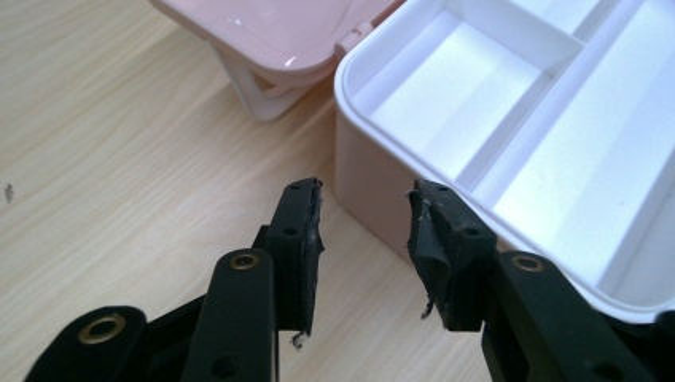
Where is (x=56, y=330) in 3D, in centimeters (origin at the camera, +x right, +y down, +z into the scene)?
(-18.3, 9.2, 22.3)

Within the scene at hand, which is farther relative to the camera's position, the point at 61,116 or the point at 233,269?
the point at 61,116

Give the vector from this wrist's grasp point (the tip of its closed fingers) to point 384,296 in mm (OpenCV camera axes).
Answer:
(23, 68, 129)

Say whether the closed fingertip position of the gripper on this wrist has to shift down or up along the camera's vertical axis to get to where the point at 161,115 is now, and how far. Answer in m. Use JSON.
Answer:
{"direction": "up", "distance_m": 0.069}

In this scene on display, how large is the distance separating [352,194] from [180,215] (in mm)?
131

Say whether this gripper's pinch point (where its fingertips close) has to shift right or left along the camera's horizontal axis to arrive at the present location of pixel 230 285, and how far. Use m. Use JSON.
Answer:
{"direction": "left", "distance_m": 0.030}

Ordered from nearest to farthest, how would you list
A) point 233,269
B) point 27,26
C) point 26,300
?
1. point 233,269
2. point 26,300
3. point 27,26

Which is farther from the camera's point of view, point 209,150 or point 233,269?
point 209,150

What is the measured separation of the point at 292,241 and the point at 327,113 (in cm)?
23.0

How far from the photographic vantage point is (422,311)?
24.0 centimetres

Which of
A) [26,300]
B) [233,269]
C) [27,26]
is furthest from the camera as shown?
[27,26]

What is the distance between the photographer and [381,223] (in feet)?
0.75

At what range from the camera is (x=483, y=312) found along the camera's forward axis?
3.09 inches

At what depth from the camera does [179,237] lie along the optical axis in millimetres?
249

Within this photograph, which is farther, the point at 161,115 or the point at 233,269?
the point at 161,115

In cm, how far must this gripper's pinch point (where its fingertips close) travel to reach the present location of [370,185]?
8.1

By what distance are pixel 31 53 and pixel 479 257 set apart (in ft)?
1.30

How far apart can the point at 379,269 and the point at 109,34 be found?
0.32 meters

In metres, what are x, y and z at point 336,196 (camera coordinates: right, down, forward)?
(0.001, 0.005, 0.259)

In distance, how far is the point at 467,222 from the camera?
3.17 inches

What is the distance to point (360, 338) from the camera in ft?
0.76

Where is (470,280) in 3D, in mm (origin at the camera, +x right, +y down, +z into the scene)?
(30, 20, 77)

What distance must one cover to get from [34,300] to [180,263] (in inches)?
3.77

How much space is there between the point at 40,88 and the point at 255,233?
0.738 ft

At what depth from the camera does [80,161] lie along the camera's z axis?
26.6 centimetres

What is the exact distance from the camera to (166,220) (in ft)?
0.83

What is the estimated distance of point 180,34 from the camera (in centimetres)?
31.6
